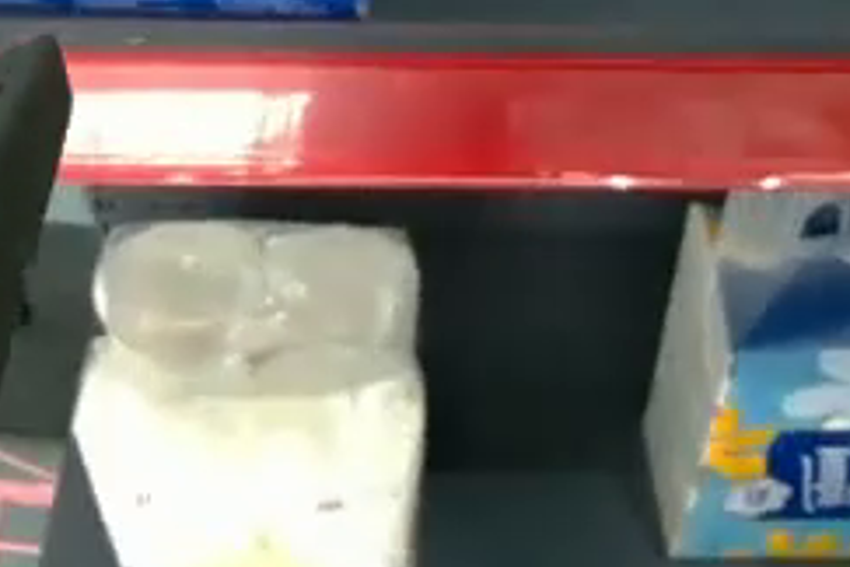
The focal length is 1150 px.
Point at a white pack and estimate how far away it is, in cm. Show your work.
Pixel: (246, 414)
Opposite edges: (75, 417), (424, 428)
Size in pixels = sqrt((424 - 75)^2 + (428 - 417)^2) = 349 px
Actual size: about 16.8 cm
Distance from the camera = focal length * actual size / size in pixels = 1150 * 16.8 / 349 = 55.4 cm
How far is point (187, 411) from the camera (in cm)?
54.8
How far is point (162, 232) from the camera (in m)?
0.618
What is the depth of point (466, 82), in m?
0.340
